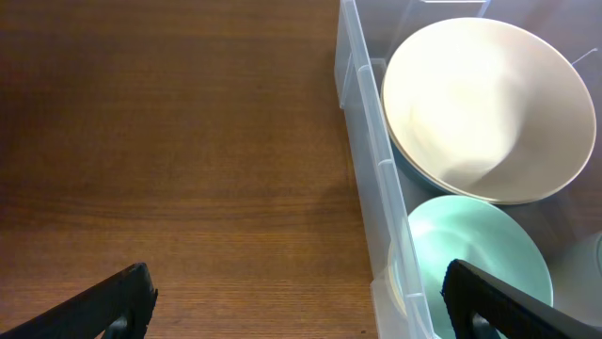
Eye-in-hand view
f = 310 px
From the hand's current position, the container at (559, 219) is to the right.
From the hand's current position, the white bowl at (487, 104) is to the right.
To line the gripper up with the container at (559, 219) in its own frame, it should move 28.3 centimetres right and 12.2 centimetres down.
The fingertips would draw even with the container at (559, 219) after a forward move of 20.4 centimetres.
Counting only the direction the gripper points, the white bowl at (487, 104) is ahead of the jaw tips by 27.6 centimetres.
